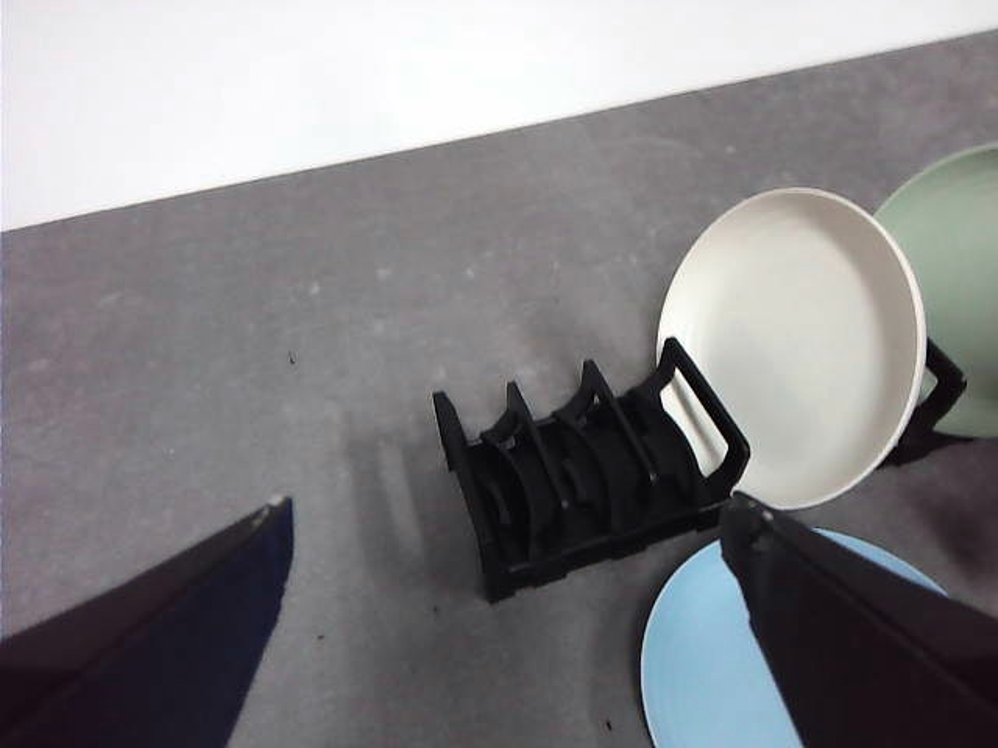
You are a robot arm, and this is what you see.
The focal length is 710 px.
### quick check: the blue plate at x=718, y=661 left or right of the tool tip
Right.

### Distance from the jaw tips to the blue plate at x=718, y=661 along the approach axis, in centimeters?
Around 22.3 cm.

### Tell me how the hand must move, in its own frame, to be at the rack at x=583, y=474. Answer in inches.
2.0 in to the right, 6.6 in down, 12.9 in forward.

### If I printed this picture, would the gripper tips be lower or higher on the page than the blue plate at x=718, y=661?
Higher.

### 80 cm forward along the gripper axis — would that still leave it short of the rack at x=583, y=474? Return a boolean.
False

